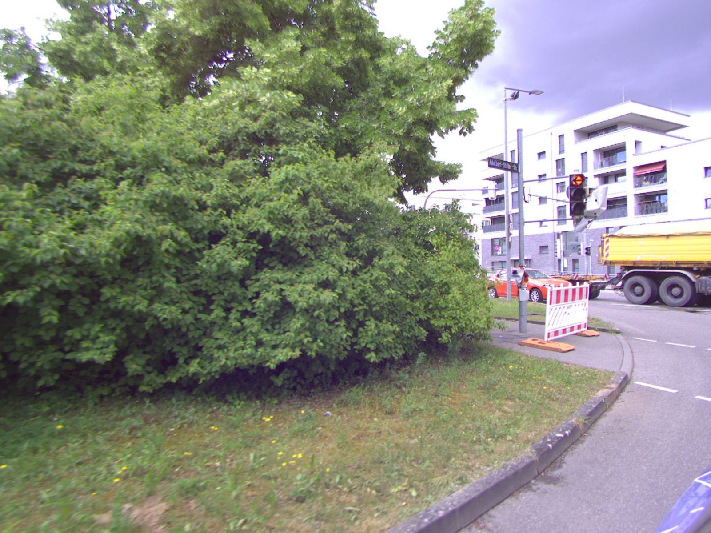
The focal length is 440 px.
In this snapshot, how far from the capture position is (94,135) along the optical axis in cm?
465

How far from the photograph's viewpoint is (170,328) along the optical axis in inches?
177

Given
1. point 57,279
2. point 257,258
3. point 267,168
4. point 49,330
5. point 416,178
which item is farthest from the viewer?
point 416,178

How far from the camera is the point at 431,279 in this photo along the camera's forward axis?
6509mm

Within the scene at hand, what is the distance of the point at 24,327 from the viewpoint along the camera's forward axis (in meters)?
4.22

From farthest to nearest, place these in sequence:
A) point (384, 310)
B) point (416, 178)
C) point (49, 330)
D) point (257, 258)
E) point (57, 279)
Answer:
point (416, 178)
point (384, 310)
point (257, 258)
point (49, 330)
point (57, 279)

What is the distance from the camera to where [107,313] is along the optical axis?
13.8 ft

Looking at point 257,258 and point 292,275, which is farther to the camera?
point 257,258

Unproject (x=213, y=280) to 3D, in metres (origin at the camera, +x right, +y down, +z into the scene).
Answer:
(-1.49, 0.13, 4.63)

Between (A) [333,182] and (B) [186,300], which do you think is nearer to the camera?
(B) [186,300]

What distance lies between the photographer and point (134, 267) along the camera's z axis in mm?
4486

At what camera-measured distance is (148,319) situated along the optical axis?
4.16m

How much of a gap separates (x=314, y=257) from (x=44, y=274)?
8.56 ft

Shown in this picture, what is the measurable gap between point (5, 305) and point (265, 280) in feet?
7.28

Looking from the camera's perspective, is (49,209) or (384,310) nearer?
(49,209)

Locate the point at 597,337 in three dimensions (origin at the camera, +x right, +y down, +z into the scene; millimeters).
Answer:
(4851, 1366, 8864)

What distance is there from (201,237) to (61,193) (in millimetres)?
1630

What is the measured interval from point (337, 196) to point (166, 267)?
2.12m

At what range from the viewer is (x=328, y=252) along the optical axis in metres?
5.16

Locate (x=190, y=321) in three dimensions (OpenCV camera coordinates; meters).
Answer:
(-1.63, 0.52, 4.37)

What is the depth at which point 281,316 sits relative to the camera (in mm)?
4797

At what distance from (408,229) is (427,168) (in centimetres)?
362

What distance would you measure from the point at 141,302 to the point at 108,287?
16.3 inches
